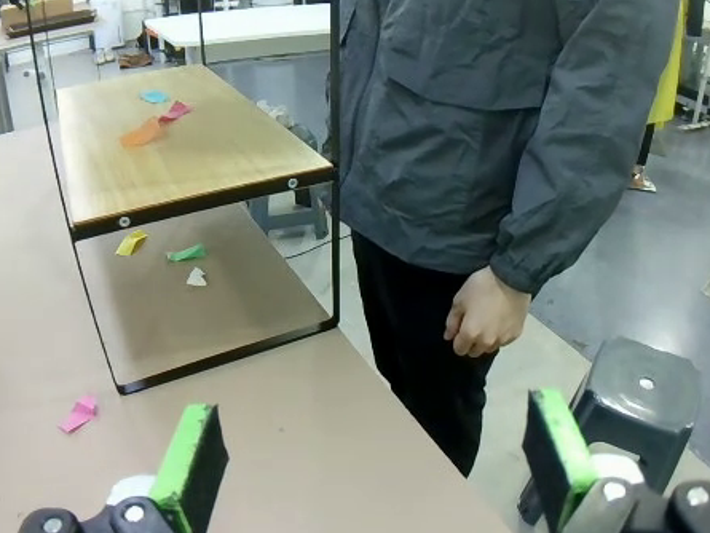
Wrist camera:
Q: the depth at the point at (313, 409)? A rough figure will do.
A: approximately 45 cm
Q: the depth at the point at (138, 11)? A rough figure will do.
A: approximately 561 cm
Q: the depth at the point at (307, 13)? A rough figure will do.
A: approximately 221 cm
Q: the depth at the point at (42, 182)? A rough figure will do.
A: approximately 79 cm
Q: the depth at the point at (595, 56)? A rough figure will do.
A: approximately 45 cm
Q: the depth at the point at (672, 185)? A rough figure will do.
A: approximately 283 cm
